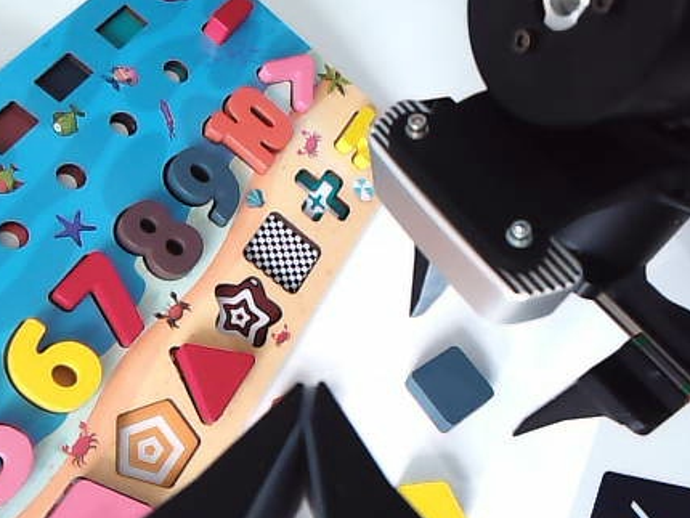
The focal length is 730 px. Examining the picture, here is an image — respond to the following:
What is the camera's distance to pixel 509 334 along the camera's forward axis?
421 millimetres

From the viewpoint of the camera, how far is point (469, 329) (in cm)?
41.6

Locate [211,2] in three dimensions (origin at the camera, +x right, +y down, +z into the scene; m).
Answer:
(-0.079, -0.150, 0.438)

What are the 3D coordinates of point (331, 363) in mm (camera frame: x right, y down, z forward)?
(-7, 55, 379)

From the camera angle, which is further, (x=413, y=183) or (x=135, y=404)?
(x=135, y=404)

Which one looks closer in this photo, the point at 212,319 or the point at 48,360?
the point at 48,360

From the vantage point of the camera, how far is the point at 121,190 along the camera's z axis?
369 mm

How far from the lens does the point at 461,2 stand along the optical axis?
52.7 cm

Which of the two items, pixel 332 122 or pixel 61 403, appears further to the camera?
pixel 332 122

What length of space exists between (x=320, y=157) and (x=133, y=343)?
0.157 m

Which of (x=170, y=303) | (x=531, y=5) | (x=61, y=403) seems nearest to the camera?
(x=531, y=5)

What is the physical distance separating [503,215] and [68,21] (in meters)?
0.291

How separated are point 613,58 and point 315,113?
284mm

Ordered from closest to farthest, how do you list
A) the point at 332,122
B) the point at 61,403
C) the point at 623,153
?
the point at 623,153
the point at 61,403
the point at 332,122

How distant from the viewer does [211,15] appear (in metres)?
0.433

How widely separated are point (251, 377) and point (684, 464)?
0.290 m

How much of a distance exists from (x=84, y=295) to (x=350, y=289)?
0.464 ft

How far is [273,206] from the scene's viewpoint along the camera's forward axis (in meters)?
0.403

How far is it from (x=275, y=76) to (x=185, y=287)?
5.84 inches

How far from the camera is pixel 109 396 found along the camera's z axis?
322 mm

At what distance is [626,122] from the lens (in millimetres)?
197

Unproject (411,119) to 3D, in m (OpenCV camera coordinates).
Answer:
(0.019, -0.040, 0.209)

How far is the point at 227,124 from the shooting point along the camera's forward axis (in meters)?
0.404
